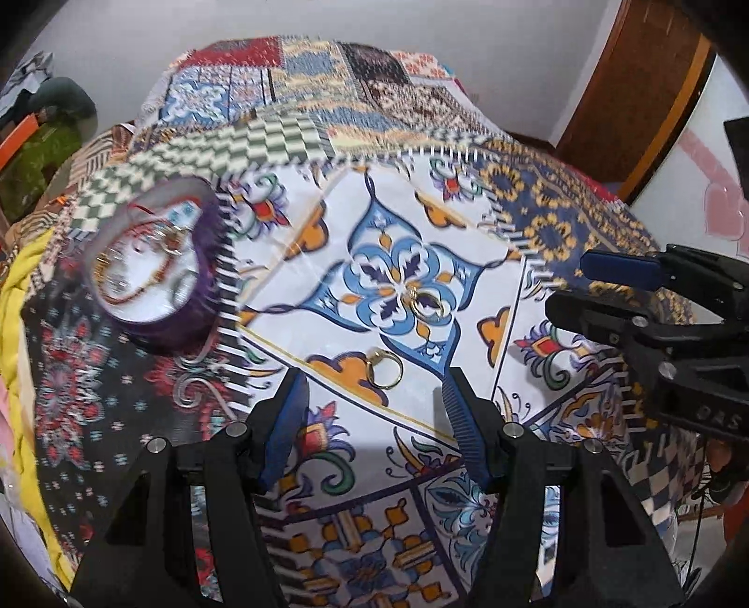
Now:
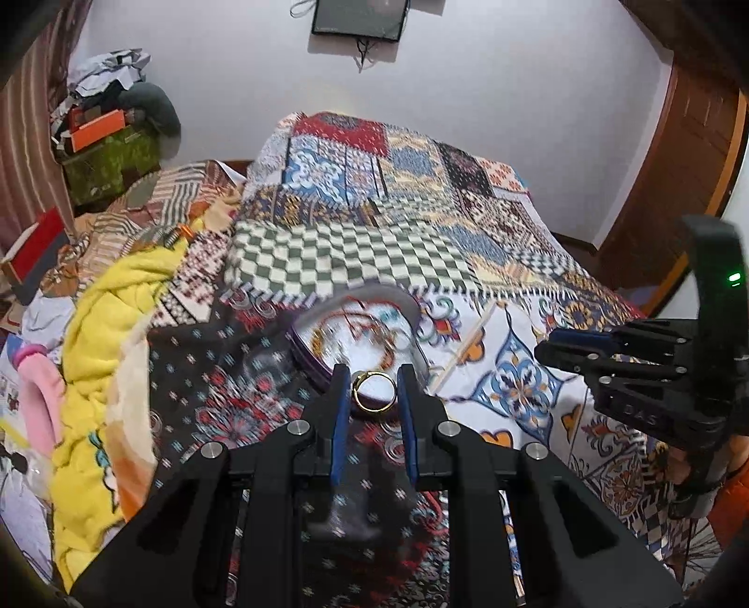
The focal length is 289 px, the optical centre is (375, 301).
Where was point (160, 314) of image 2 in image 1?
[29, 289]
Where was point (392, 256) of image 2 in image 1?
[219, 148]
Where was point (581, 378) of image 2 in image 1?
[513, 262]
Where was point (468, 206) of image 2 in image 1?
[376, 96]
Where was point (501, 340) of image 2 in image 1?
[357, 214]
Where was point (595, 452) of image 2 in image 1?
[540, 381]
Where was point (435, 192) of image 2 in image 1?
[332, 87]
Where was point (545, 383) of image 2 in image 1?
[448, 272]
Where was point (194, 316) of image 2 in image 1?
[44, 280]
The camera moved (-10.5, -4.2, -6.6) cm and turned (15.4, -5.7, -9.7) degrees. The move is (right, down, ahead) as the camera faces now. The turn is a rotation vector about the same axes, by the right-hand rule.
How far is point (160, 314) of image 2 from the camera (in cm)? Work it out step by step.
Match in image 1: (29, 289)
Lens distortion: too large to triangulate
Depth by eye ≈ 21.0 cm
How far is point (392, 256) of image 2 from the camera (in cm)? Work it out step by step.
Match in image 1: (219, 148)
Lens distortion: too large to triangulate
Depth by eye ≈ 28.7 cm
